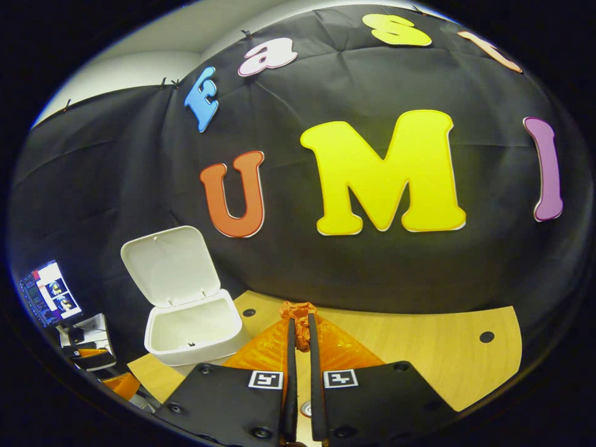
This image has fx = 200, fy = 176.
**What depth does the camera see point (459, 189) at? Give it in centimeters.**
about 30.2 cm

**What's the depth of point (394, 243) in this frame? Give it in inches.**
about 16.2 in

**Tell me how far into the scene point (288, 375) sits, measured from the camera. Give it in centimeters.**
about 5.9 cm

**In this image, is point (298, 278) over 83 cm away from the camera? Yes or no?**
no

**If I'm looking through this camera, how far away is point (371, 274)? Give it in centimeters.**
about 47.1 cm

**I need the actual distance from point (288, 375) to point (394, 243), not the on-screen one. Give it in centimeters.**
about 41.8 cm

